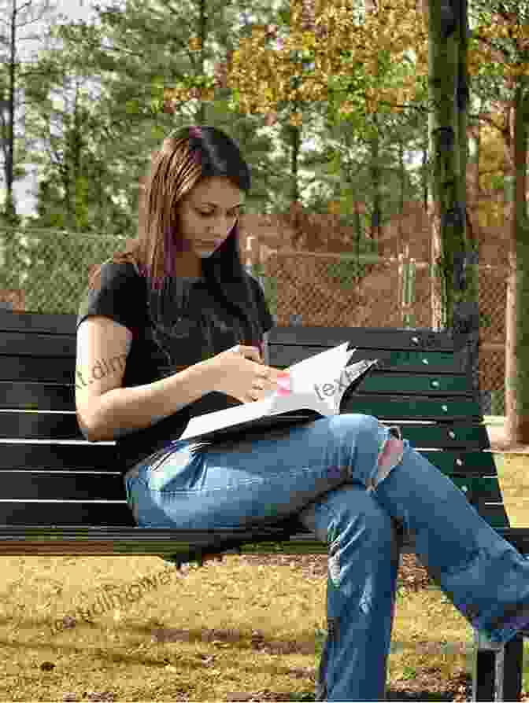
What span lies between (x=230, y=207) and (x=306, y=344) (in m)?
0.88

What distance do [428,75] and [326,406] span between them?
132 inches

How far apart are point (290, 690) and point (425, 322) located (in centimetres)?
1676

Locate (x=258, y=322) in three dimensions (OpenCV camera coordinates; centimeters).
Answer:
(-2, -8, 325)

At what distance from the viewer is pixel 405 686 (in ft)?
12.0

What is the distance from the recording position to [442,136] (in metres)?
5.56

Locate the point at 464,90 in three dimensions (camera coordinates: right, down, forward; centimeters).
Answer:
(101, -133, 602)

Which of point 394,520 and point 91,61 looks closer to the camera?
point 394,520

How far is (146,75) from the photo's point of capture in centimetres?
2406

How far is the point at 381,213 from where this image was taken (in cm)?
2764

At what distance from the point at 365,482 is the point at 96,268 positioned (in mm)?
940

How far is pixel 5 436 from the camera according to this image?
328 cm

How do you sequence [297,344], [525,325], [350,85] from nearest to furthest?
[297,344], [350,85], [525,325]

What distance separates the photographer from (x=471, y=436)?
3.83 metres

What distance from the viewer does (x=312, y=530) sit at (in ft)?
8.77

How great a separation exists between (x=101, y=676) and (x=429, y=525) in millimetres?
1490

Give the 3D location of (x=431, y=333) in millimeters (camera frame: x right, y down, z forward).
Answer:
(555, -61, 3939)

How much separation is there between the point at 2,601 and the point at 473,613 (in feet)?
8.18

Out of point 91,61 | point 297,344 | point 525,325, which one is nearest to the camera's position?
point 297,344

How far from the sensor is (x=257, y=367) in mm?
2754

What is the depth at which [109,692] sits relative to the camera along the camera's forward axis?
3.45 meters

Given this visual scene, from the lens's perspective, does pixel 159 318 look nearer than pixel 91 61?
Yes

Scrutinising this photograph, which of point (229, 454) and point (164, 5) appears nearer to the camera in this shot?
point (229, 454)
